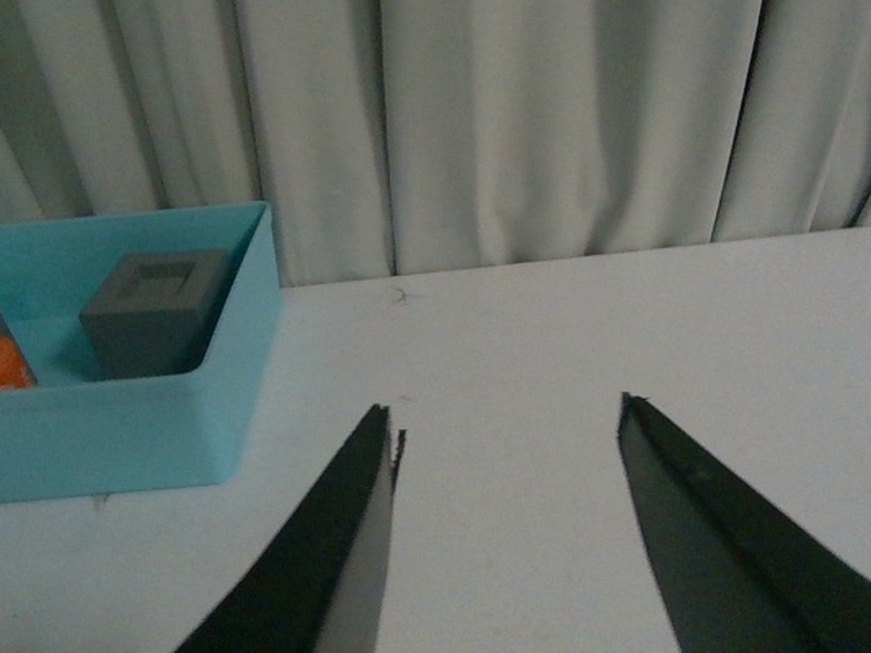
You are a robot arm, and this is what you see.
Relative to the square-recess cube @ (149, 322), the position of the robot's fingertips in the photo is lower.
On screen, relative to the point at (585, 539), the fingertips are higher.
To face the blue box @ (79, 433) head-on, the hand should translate 221 millimetres left and 215 millimetres down.
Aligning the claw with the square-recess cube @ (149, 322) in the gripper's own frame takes 210 millimetres left and 199 millimetres down.
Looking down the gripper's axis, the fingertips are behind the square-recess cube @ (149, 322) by 311 millimetres.
